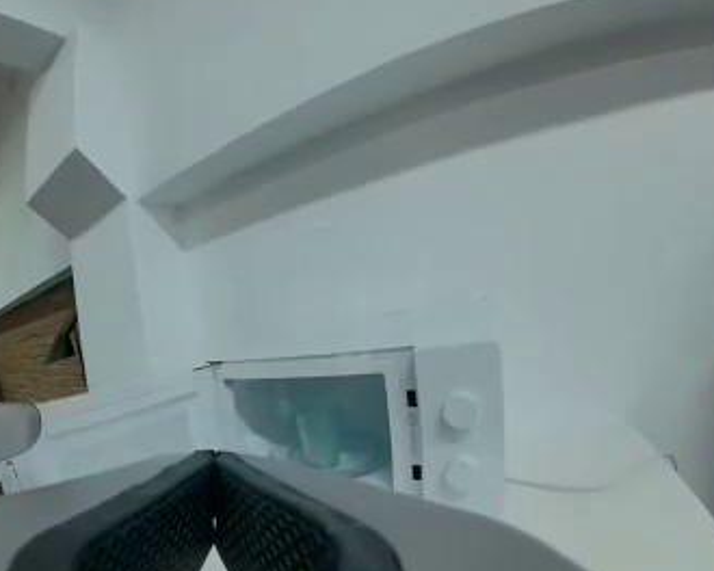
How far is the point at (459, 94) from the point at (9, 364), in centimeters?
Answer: Somewhere around 310.9cm.
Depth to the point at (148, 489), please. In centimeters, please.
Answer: Depth: 6.2cm.
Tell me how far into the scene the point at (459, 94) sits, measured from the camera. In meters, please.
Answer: Somewhere near 0.675m.
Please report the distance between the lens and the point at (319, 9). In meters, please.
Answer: Estimated at 0.564m.
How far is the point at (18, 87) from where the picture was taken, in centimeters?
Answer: 123.0cm, roughly.
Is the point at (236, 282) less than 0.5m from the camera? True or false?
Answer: false
